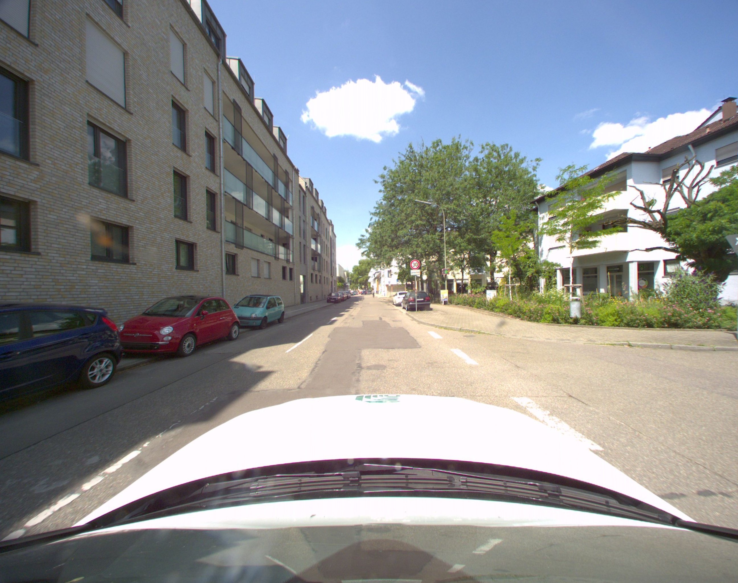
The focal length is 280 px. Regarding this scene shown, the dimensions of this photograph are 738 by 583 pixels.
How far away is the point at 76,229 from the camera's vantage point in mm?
7544

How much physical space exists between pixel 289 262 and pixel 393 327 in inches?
703

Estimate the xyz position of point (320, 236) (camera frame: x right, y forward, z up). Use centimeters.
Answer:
(-813, 4197, 799)

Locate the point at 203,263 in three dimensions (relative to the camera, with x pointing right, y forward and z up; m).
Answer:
(-8.12, 13.11, 1.23)

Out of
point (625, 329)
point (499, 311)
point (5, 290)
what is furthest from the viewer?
point (499, 311)

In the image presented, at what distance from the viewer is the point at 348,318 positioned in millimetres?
14980

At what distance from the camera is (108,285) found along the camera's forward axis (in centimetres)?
841

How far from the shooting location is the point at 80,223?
766 cm

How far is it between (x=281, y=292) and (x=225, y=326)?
1557 cm

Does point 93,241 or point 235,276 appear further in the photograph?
point 235,276

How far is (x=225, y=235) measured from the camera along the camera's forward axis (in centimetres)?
1506

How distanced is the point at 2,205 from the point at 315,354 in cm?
971

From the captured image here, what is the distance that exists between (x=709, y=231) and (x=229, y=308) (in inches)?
625

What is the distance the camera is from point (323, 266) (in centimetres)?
4414

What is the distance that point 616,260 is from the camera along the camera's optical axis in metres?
19.6

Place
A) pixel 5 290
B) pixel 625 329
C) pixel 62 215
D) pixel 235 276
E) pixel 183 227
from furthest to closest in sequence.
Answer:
pixel 235 276 → pixel 183 227 → pixel 625 329 → pixel 62 215 → pixel 5 290

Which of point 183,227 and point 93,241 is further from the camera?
point 183,227

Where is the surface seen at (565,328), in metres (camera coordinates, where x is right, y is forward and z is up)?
(6.69, 9.68, -1.32)

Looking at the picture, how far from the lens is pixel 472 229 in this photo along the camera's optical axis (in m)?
25.7

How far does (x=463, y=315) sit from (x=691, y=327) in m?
7.80

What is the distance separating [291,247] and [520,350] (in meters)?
24.9

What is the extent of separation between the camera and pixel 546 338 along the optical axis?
26.9 ft

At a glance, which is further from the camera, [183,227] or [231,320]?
[183,227]
